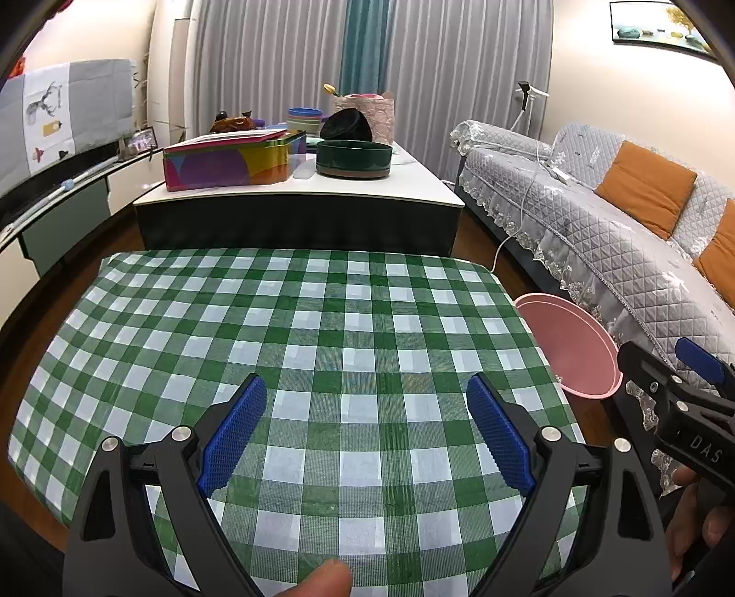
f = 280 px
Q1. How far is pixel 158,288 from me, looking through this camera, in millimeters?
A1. About 340 millimeters from the camera.

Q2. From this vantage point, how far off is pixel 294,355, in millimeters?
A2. Its depth is about 281 millimeters.

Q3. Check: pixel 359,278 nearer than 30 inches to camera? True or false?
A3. true

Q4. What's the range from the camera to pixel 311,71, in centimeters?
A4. The depth is 159.4 centimeters.

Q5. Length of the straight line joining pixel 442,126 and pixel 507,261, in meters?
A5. It's about 1.437 meters.

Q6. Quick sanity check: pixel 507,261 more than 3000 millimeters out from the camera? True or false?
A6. false

